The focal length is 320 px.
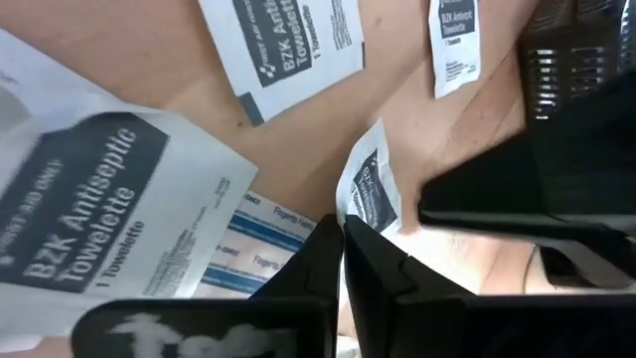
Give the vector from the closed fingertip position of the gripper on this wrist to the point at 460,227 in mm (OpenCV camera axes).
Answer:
(41, 0, 6)

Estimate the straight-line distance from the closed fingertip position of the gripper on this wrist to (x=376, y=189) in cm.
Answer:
3.1

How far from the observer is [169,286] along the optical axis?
80mm

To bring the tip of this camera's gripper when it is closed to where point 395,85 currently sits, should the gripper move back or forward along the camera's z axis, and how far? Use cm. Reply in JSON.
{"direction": "forward", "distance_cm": 2.5}

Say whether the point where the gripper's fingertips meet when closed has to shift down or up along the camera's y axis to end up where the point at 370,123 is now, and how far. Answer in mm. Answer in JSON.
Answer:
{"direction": "up", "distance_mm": 39}

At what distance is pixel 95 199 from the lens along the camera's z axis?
2.58 inches

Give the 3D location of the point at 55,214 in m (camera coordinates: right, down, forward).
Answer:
(-0.050, 0.007, 0.061)

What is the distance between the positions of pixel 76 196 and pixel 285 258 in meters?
0.06

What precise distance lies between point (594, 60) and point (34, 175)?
26.6 centimetres

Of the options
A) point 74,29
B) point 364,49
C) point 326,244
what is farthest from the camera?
point 364,49

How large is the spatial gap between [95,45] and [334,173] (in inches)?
3.03

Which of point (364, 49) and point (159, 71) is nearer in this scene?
point (159, 71)

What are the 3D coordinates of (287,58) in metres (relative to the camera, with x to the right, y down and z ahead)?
(-0.008, -0.034, 0.094)

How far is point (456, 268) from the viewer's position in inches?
8.02

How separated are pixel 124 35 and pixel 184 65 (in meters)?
0.01

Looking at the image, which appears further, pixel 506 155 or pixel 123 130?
pixel 506 155

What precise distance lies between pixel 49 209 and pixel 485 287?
27.2cm

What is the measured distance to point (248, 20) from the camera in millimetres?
84

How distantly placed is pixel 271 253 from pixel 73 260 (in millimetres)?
52

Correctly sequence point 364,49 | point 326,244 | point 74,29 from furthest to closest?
point 364,49, point 326,244, point 74,29

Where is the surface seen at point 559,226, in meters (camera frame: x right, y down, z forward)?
(0.083, 0.017, 0.110)

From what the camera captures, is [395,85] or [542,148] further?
[395,85]

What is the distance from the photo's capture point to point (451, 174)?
10.6 cm

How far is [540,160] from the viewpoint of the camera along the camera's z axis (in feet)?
0.31

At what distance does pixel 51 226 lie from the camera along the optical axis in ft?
0.20

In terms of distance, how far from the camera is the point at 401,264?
2.78 inches

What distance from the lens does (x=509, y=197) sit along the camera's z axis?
9.6 cm
